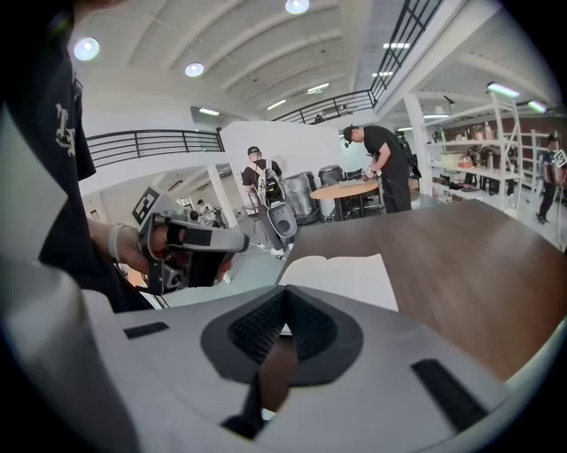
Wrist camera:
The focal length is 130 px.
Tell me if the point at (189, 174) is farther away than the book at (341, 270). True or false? True
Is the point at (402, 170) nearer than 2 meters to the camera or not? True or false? True
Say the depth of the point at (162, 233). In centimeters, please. 15.5 centimeters, roughly.
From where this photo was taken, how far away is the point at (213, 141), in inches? I'd estimate 175.5 inches.
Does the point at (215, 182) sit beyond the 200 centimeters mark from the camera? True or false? True
